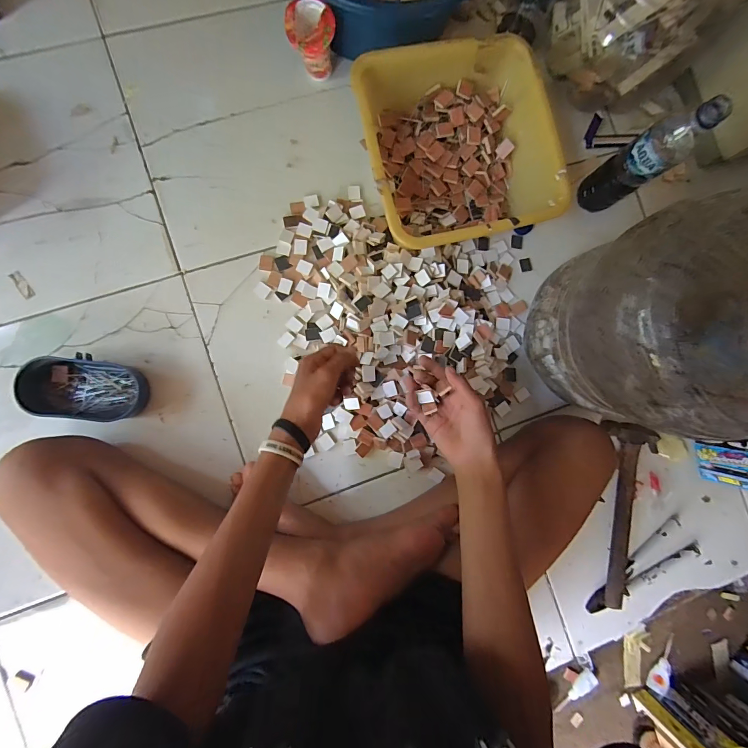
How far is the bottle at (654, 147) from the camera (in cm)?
53.9
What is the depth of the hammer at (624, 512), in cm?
61.3
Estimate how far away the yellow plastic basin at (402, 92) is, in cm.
55.4
